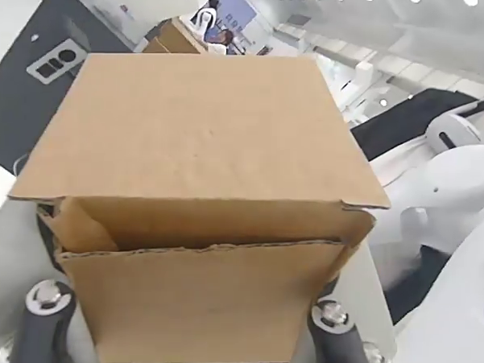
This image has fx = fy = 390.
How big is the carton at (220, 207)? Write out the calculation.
Real size ≈ 7.7 cm
Opposite edges: (36, 210), (387, 205)
Apparent size = √((387 − 36)² + (210 − 205)²) = 351 px
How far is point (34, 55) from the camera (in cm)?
113.7
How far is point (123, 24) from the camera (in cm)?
119.7
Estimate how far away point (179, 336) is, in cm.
11.8
